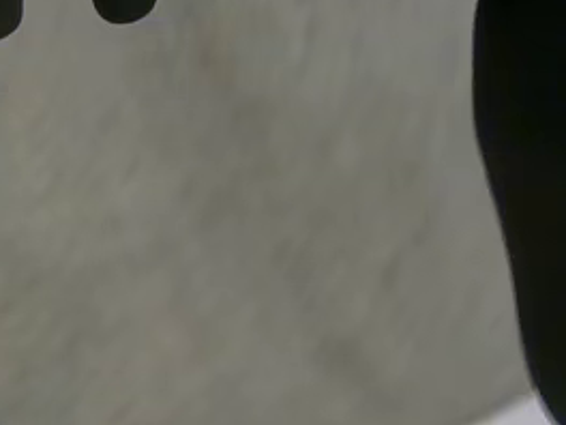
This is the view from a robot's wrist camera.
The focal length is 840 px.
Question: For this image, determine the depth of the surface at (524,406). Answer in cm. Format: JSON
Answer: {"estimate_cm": 65.4}

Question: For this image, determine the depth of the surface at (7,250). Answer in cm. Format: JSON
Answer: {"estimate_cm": 60.5}

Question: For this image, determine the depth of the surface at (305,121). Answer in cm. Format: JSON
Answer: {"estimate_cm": 68.3}

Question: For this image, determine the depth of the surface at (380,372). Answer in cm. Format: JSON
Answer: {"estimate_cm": 69.5}

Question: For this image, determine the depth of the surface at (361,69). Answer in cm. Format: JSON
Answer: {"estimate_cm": 69.9}

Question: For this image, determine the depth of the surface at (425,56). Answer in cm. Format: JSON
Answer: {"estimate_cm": 71.7}

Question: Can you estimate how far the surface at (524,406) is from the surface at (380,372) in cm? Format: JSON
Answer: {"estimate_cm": 11.1}

